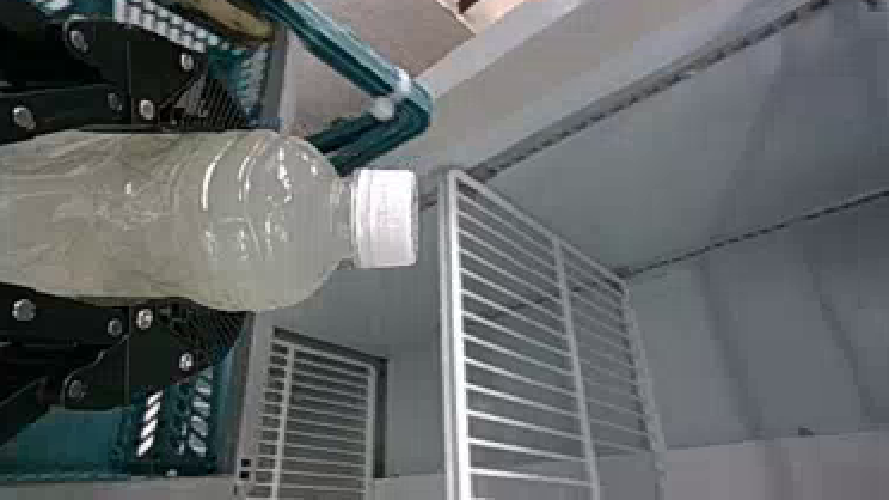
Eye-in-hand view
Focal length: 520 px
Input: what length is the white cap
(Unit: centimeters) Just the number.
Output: 2.9
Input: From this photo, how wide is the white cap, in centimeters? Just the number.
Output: 2.0
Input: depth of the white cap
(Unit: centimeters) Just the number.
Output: 15.6
